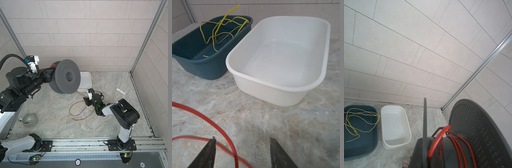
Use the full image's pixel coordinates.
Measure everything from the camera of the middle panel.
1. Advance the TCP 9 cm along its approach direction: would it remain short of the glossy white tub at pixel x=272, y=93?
no
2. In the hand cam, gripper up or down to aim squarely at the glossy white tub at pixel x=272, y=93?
Up, as the camera sees it.
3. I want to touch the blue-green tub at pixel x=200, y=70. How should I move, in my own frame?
Travel 9.3 cm to the left, 3.0 cm up and 14.8 cm forward.
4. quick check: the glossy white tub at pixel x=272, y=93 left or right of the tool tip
Easy: right.
